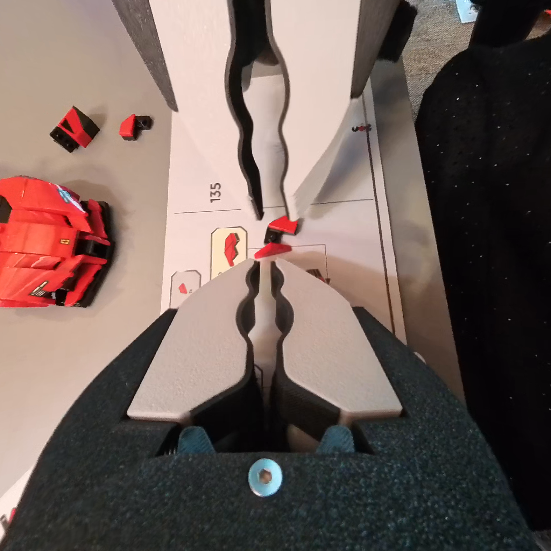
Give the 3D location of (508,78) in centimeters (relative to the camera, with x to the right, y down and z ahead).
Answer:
(14.1, -11.8, 17.8)

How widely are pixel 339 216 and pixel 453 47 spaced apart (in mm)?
1315

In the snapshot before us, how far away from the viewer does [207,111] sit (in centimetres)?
10.7

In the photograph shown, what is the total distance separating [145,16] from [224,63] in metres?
0.028

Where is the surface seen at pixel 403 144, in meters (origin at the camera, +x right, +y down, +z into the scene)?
(0.074, -0.075, 0.168)

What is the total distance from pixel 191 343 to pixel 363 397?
49 mm

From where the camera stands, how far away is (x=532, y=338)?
13.6 centimetres

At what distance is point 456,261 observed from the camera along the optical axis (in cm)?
15.4

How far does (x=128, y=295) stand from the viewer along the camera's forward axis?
0.157m

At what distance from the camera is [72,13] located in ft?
0.701

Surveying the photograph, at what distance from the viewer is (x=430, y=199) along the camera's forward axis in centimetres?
16.7

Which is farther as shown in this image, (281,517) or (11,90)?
(11,90)

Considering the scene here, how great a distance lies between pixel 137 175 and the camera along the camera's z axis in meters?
0.176

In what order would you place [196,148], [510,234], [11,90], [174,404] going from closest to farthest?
1. [174,404]
2. [510,234]
3. [196,148]
4. [11,90]

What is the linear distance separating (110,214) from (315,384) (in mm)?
163

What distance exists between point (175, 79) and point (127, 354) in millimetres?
97

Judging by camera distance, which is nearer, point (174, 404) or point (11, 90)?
point (174, 404)

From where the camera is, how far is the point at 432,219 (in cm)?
16.3

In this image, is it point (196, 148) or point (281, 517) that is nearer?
point (281, 517)

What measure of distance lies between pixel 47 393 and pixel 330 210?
184 millimetres

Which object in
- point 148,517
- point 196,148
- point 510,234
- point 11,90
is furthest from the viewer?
point 11,90

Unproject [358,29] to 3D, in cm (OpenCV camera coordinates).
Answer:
(2.4, -7.2, 8.6)

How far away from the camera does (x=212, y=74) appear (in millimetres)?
100
